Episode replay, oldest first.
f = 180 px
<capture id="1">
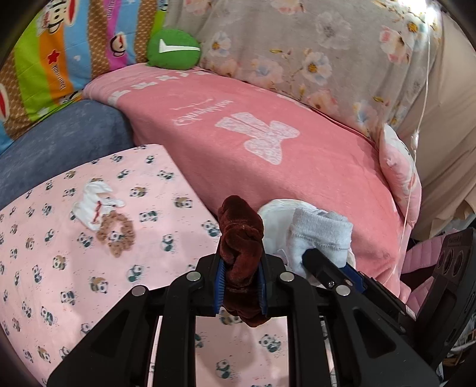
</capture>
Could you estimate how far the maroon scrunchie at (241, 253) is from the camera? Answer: approximately 8.8 centimeters
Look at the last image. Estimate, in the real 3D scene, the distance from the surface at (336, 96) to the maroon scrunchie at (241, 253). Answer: approximately 96.9 centimeters
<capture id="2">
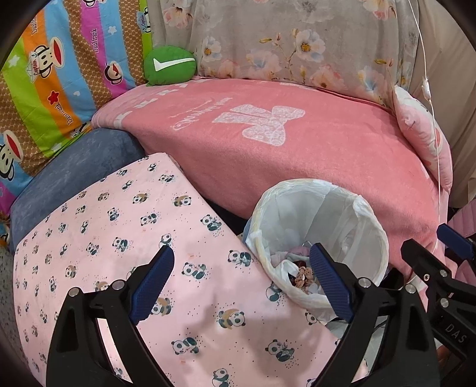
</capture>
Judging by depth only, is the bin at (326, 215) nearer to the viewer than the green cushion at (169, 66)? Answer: yes
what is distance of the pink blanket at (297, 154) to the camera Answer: approximately 37.1 centimeters
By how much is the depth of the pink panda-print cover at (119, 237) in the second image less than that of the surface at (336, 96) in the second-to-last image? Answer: 46.8 centimeters
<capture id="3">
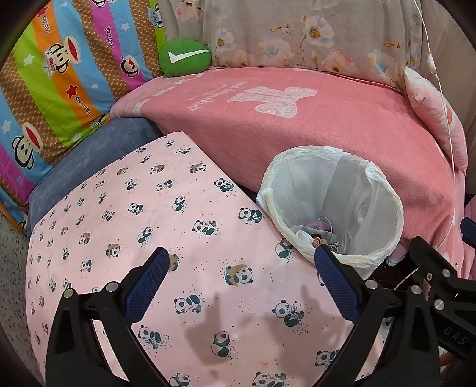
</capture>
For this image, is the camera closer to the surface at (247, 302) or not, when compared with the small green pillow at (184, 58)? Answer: yes
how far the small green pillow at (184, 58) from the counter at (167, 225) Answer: approximately 114.0 centimeters
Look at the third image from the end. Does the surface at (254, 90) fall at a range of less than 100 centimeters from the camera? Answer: yes
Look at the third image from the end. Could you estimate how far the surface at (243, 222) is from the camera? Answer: approximately 10.0 centimeters
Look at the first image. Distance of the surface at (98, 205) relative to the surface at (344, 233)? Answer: approximately 37.4 centimeters
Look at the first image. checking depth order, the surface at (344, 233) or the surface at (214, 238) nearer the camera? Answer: the surface at (344, 233)
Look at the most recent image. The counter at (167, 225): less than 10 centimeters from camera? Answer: no
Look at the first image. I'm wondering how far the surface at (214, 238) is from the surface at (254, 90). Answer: approximately 80.3 centimeters
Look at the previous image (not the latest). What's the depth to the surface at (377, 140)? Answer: approximately 42.9 centimeters
